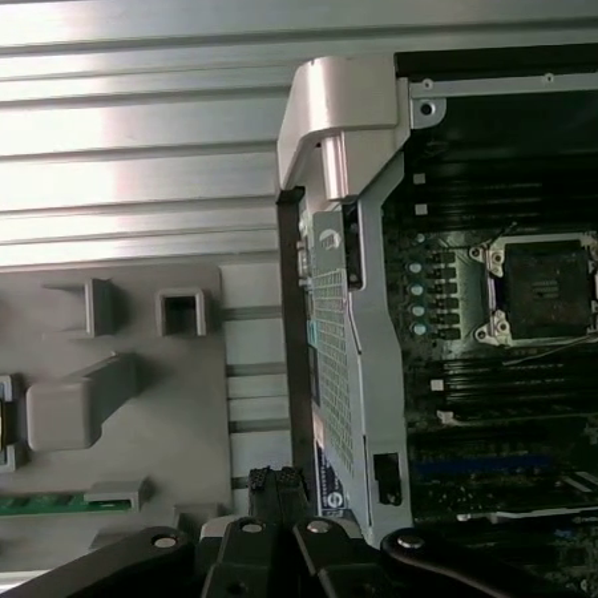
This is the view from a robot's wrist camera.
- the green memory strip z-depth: 34.5 centimeters
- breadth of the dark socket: 5.9 centimeters
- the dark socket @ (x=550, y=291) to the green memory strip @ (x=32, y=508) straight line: 37.6 centimeters
